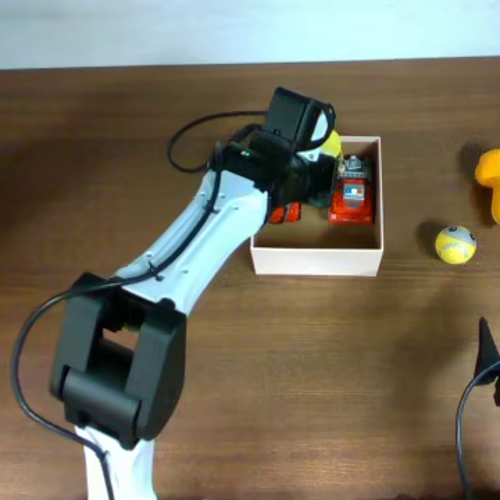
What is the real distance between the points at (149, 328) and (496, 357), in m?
0.414
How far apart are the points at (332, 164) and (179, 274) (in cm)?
33.3
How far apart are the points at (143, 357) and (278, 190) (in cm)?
23.3
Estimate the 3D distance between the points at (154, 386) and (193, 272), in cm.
9.8
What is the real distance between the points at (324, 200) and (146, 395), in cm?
38.6
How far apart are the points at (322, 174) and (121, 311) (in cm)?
36.0
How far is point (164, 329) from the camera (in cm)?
47.4
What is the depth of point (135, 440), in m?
0.523
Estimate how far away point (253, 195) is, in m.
0.601
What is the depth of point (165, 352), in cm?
47.5
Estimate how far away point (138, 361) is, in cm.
48.5
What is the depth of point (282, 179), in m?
0.642
